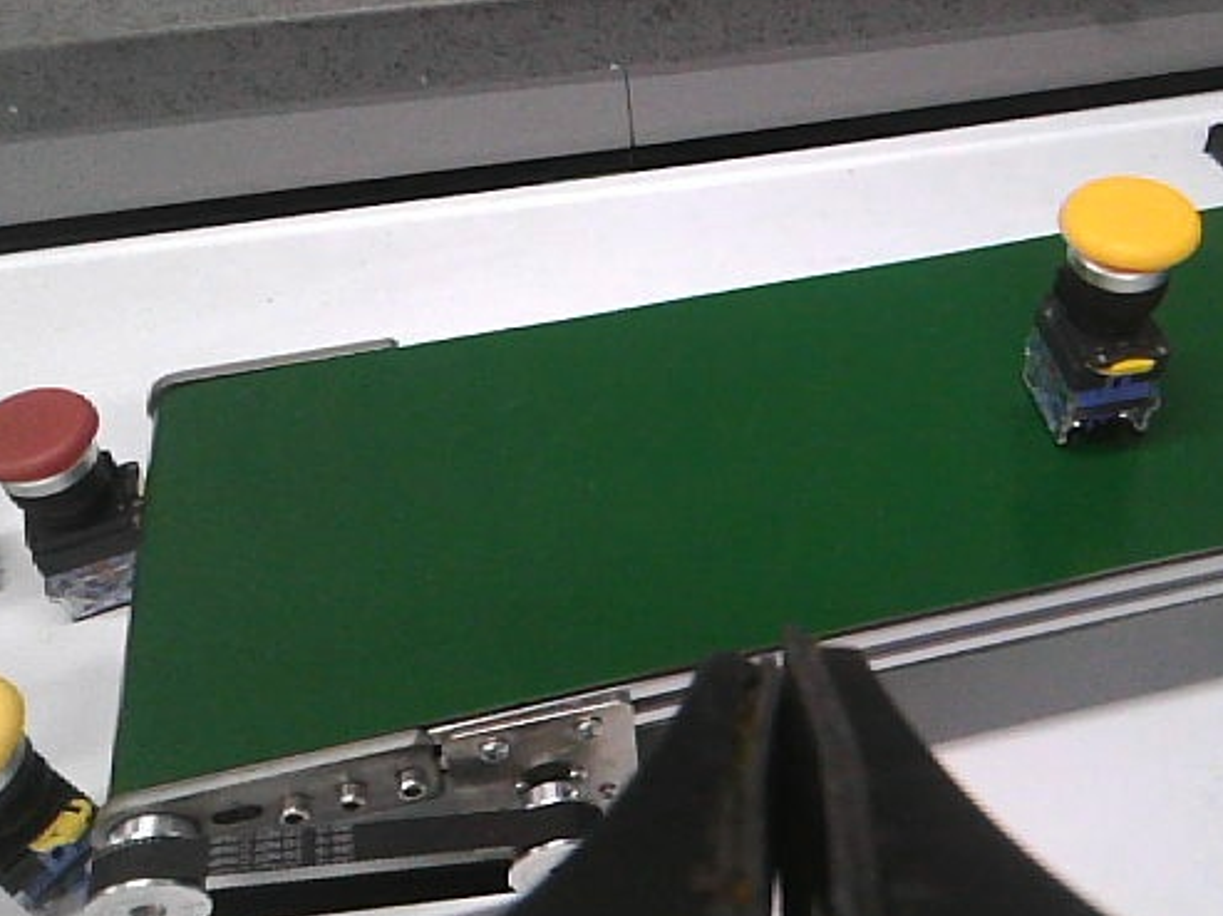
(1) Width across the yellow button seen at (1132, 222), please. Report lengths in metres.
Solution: About 0.035m, judging by the image.
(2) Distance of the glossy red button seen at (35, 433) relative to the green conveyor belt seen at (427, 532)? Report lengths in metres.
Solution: Somewhere around 0.130m.
